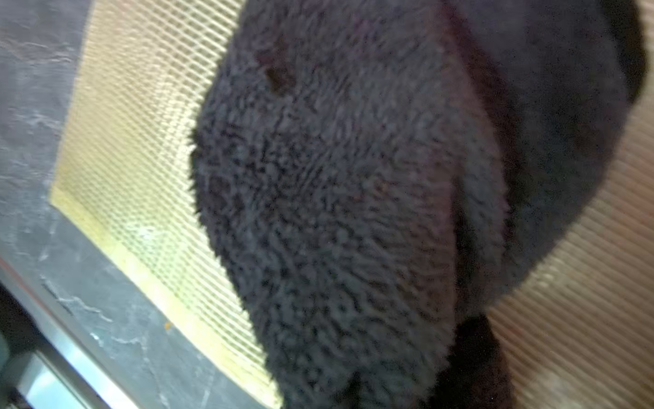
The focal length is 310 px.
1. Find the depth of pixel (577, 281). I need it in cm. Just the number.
8.8
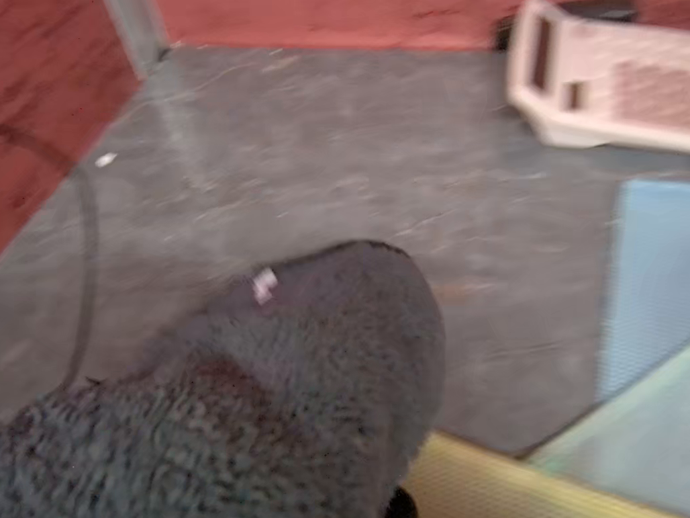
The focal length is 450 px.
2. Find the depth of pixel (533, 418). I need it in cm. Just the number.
24.2
